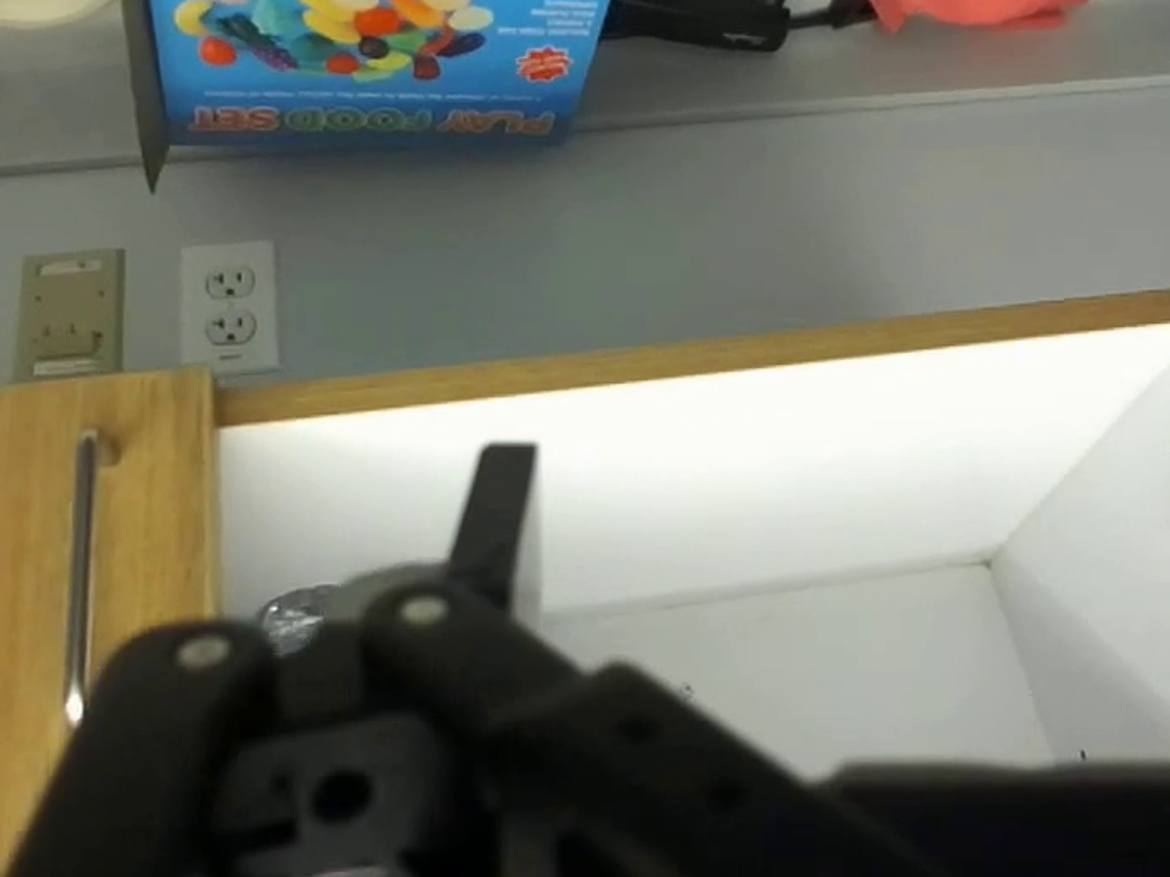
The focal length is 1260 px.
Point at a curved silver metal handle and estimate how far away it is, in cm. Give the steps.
Position in the image: (96, 454)
Edges: (67, 719), (96, 430)
Apparent span = √((96 - 67)² + (719 - 430)²) = 290 px
Physical span ≈ 9.6 cm
Distance = focal length × physical span / apparent span = 1260 × 9.6 / 290 = 41.7 cm
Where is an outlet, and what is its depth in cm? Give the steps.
Position in the image: (225, 286)
Edges: (180, 311), (274, 306)
Apparent span = √((274 - 180)² + (311 - 306)²) = 94 px
Physical span ≈ 6.6 cm
Distance = focal length × physical span / apparent span = 1260 × 6.6 / 94 = 88.5 cm
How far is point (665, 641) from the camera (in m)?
0.784
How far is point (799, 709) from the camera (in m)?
0.775
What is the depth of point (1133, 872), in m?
0.086
